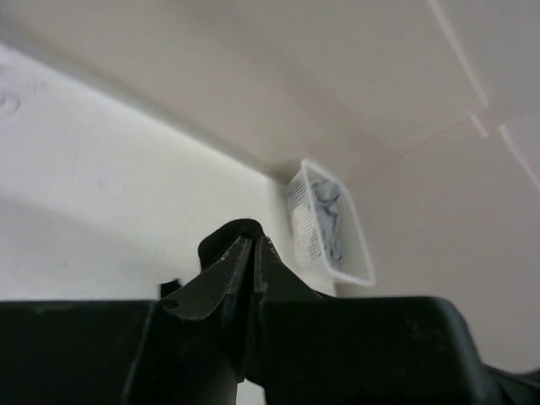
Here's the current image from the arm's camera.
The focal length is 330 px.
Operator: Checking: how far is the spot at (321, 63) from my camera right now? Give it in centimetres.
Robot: About 67.8 cm
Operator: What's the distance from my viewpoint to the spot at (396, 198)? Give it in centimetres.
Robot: About 95.8 cm
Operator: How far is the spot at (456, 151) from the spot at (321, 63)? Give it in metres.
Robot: About 0.459 m
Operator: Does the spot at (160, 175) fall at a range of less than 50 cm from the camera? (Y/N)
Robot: N
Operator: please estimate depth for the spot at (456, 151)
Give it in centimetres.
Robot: About 86.5 cm
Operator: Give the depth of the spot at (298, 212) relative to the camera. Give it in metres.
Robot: About 0.899 m
